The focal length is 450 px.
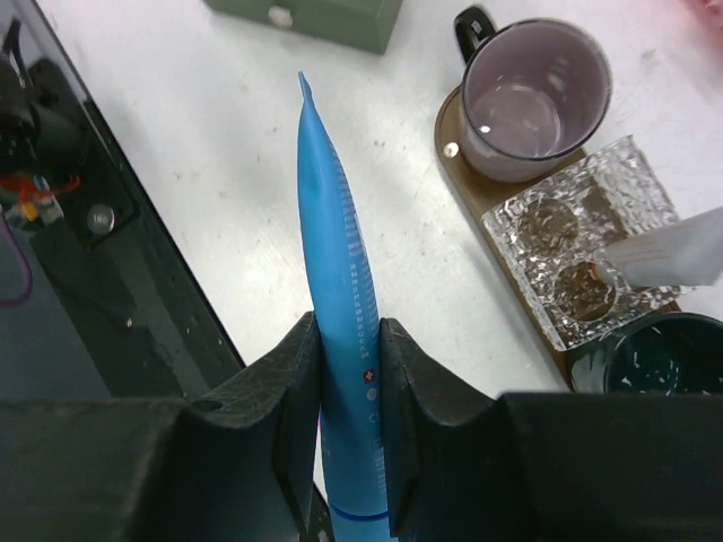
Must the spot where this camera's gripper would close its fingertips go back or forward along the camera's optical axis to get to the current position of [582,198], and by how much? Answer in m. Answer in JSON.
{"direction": "forward", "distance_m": 0.122}

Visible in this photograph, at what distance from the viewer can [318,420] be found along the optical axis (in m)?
0.129

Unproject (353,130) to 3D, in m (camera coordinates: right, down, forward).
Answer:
(-0.006, -0.128, 0.408)

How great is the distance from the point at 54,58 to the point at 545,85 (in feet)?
1.584

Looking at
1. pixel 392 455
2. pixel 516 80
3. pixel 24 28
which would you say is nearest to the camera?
pixel 392 455

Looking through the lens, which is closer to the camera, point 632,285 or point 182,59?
point 632,285

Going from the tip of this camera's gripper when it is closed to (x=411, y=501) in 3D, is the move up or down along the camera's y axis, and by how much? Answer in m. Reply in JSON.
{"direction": "down", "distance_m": 0.020}

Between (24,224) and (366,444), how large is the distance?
491 mm

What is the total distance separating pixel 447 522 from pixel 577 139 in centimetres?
27.6

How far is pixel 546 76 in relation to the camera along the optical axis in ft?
1.045

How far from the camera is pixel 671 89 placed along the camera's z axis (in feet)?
1.192

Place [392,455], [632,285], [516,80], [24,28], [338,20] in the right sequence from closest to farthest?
[392,455]
[632,285]
[516,80]
[338,20]
[24,28]

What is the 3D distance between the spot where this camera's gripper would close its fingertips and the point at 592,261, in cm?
19.2

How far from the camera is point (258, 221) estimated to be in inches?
16.57

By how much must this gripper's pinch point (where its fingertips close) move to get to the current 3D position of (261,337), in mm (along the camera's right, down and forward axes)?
(-88, 45, 267)

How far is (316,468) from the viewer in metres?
0.405

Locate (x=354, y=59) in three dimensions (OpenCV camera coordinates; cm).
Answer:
(-0.5, -19.5, 41.0)

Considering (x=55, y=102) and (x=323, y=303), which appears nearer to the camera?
(x=323, y=303)

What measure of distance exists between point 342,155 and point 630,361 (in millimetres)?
290

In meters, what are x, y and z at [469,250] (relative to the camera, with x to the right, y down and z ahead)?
(0.096, -0.017, 0.387)

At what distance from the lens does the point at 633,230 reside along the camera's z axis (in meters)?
0.268

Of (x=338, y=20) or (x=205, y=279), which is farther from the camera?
(x=205, y=279)

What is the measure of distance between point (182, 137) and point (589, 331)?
0.395m

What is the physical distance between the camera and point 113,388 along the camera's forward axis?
0.439 metres

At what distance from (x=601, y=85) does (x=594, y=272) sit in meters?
0.115

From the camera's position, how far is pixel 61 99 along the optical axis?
0.450 m

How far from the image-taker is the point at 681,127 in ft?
1.184
